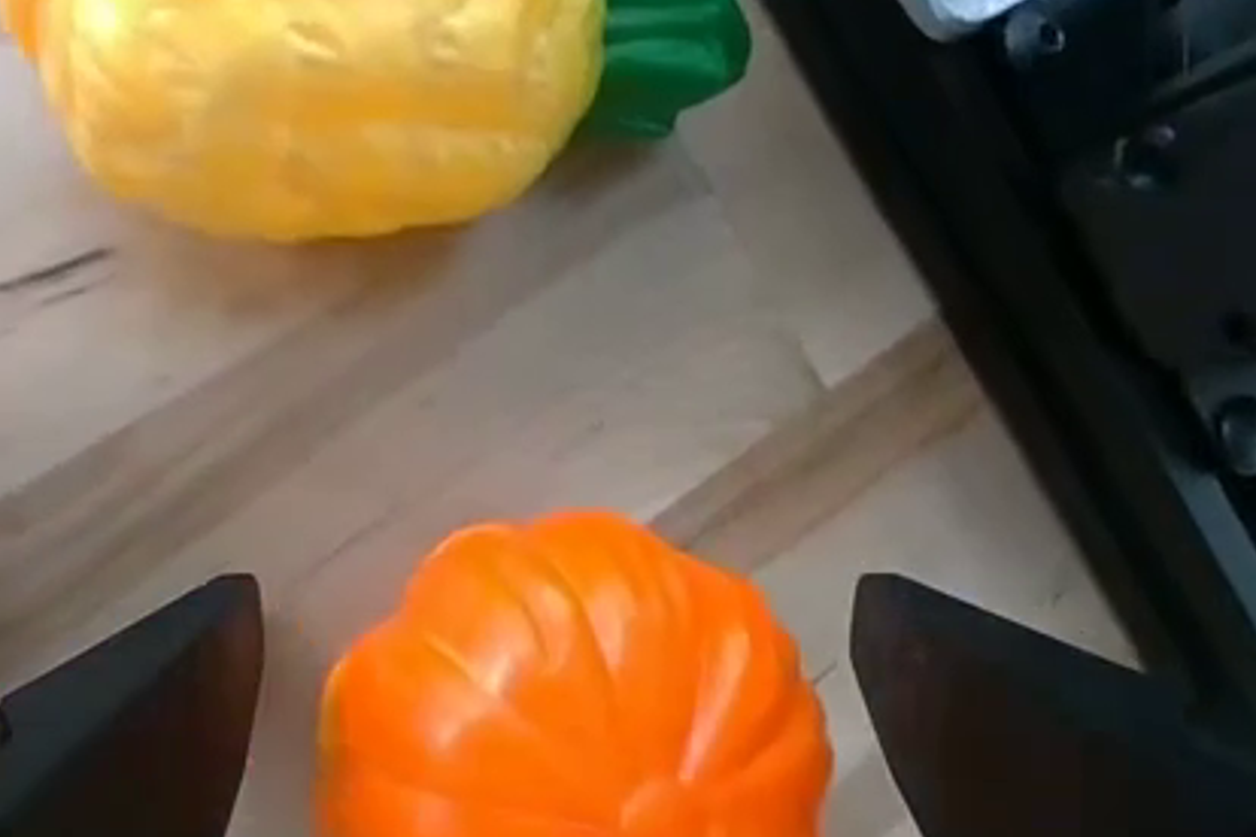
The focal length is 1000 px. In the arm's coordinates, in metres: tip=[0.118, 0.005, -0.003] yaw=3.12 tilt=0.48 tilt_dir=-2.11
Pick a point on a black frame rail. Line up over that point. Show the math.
Black frame rail: pixel (1166, 274)
Going straight down, the gripper lands at: (587, 616)
Error right in the picture ~ 0.057 m
Error up in the picture ~ 0.037 m
Picture right, in the arm's axes = (cos(yaw), sin(yaw)) = (cos(3.12), sin(3.12)) = (-1.000, 0.022)
Picture up, in the arm's axes = (-sin(yaw), cos(yaw)) = (-0.022, -1.000)
Move = error right * picture right + error up * picture up = 0.057 * (-1.000, 0.022) + 0.037 * (-0.022, -1.000) = (-0.058, -0.036) m
Goal = tip + move = (0.118, 0.005) + (-0.058, -0.036) = (0.060, -0.031) m
Length of the move = sqrt((-0.058)**2 + (-0.036)**2) = 0.068 m
Lined up to begin with (within 0.02 m)? 0.068 >= 0.02, so no
